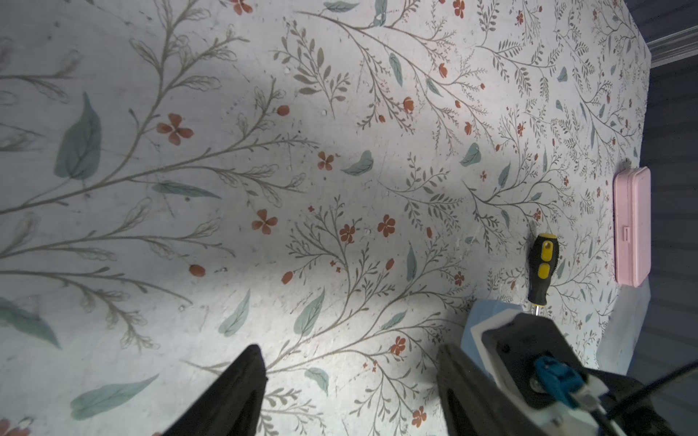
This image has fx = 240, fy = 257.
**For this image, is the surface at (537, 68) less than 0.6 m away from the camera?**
yes

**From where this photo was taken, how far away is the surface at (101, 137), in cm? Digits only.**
10.8

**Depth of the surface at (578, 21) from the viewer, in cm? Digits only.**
33.9

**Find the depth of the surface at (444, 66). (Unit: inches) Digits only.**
8.4

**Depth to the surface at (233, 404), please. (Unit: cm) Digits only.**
7.1

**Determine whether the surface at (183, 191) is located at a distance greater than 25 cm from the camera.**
no

